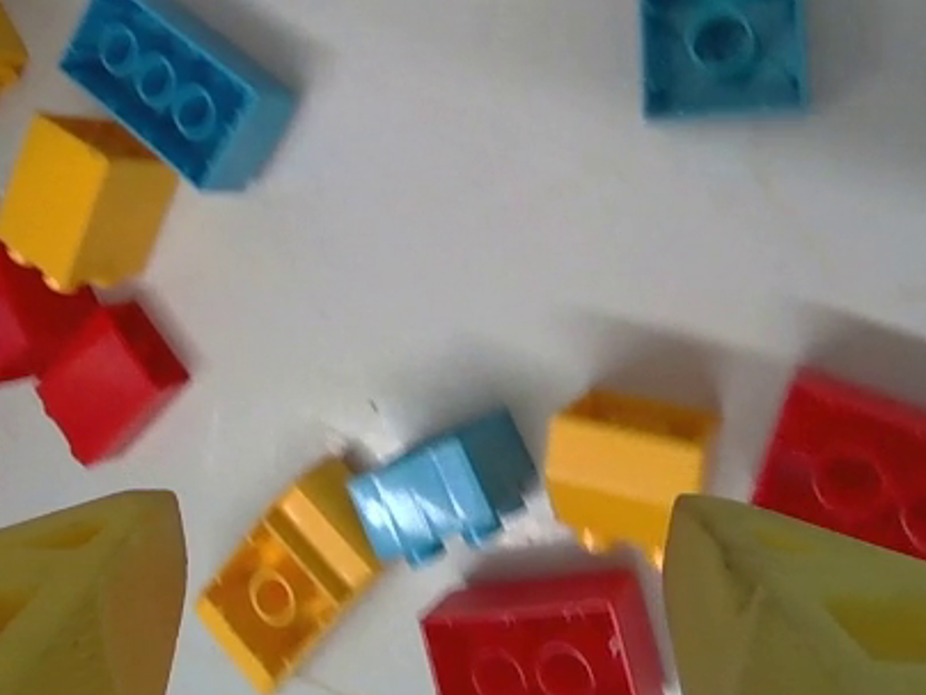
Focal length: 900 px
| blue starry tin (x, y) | blue starry tin not visible |
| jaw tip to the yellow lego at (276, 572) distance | 15.1 centimeters |
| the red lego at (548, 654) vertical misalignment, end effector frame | 10.3 centimeters down |
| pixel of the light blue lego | (441, 482) |
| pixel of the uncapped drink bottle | not in the image |
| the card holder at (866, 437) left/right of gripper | no card holder in view |
